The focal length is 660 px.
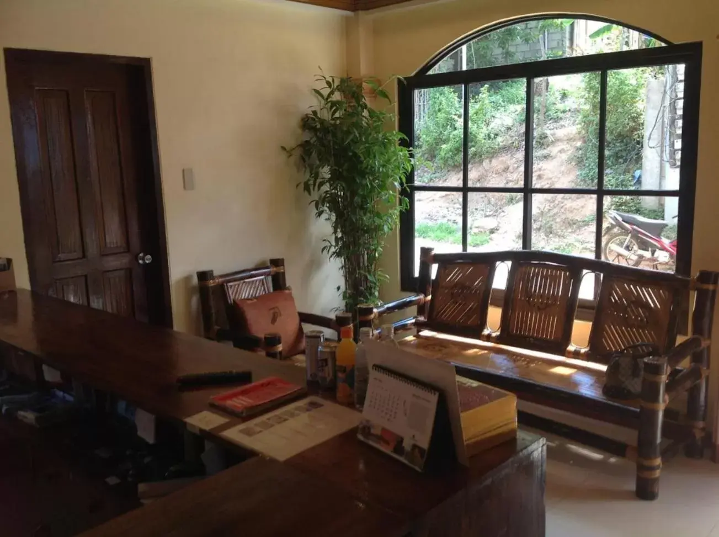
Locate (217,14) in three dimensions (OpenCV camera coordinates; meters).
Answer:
(-0.85, -1.52, 3.93)

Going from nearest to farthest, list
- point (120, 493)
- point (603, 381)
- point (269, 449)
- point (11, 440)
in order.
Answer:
point (269, 449) < point (120, 493) < point (11, 440) < point (603, 381)

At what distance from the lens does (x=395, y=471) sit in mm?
1496

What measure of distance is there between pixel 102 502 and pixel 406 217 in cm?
331

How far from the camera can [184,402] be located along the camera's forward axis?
1878mm

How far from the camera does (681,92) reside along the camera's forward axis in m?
3.39

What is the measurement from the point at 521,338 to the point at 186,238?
2044mm

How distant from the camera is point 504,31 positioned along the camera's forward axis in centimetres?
409

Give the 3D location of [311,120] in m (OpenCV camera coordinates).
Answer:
(-0.32, -0.99, 4.41)

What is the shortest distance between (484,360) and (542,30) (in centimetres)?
200

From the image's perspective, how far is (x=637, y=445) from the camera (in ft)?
9.59

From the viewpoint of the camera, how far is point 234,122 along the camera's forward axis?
4090 mm

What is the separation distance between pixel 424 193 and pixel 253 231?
127cm

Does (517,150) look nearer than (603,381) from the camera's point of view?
No

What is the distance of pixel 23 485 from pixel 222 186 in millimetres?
2349

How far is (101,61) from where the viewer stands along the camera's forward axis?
11.4 feet

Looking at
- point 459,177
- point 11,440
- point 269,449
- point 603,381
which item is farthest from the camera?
point 459,177

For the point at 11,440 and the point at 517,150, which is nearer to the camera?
the point at 11,440

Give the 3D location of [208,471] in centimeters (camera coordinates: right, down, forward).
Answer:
(-42, 57, 183)

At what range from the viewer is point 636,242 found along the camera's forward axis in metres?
3.68

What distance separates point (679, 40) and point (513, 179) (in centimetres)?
123

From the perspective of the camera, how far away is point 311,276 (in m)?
4.69

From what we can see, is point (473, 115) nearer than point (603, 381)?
No
